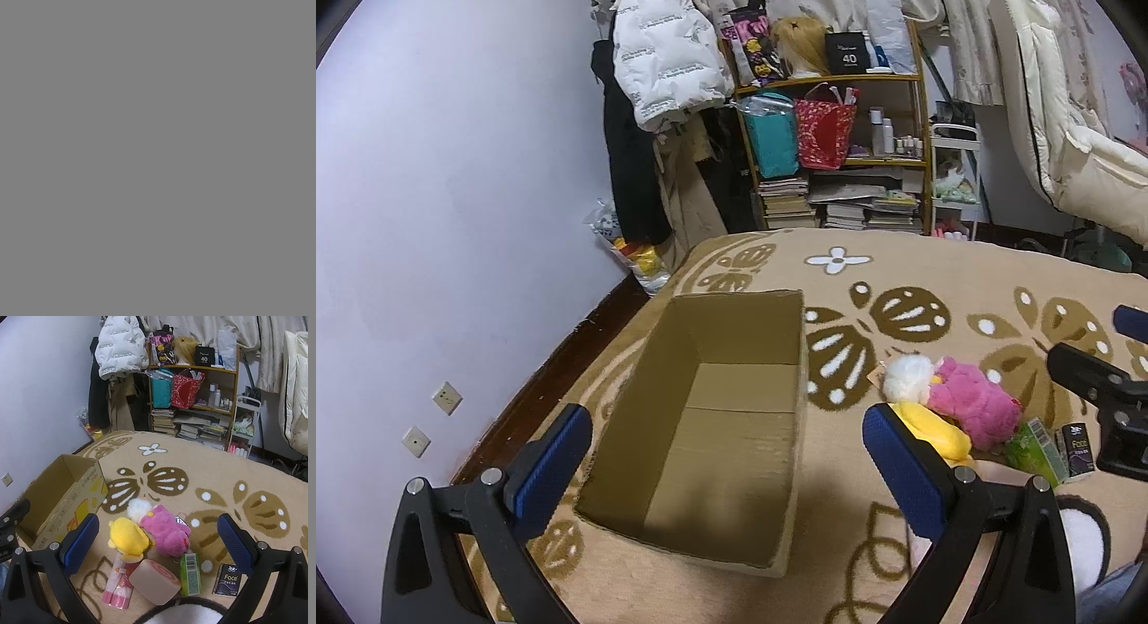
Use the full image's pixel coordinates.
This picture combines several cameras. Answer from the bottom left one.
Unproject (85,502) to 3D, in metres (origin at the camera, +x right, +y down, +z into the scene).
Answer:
(-0.152, 0.070, 0.292)

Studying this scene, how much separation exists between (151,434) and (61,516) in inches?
21.53

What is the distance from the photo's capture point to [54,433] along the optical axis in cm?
103.9

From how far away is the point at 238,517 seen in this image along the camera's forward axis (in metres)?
0.300

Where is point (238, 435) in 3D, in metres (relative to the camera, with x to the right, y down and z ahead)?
(0.645, -0.266, 0.961)

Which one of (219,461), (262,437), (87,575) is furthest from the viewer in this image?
(262,437)

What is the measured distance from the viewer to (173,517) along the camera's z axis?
0.273 m

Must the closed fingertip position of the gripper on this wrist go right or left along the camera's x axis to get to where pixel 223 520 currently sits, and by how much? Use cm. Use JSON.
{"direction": "right", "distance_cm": 4.5}

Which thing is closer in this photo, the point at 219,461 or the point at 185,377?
the point at 219,461

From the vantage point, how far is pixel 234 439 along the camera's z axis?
1131 mm

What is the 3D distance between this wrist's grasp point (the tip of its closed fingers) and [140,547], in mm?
135

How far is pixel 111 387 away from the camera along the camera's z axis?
1.020 meters

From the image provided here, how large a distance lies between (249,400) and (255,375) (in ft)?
1.159

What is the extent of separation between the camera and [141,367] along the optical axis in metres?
0.854

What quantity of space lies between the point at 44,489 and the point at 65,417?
1063 millimetres

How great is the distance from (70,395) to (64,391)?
8.1cm

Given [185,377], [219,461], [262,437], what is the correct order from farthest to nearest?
[262,437] > [185,377] > [219,461]

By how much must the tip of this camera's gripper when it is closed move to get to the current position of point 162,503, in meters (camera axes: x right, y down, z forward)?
(0.017, 0.044, 0.227)

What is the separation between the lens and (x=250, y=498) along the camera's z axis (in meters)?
0.337

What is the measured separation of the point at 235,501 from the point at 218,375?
1.135 meters

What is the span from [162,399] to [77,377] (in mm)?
827

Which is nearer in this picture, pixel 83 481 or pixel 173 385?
pixel 83 481

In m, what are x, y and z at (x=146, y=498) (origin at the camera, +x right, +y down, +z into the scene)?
(-0.019, 0.072, 0.367)

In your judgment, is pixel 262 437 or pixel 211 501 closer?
pixel 211 501

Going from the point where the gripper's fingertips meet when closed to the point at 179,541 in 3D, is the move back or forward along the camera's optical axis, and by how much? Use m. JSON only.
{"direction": "forward", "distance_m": 0.106}

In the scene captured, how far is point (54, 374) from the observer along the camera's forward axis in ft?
2.641

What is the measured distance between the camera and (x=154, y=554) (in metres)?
0.260
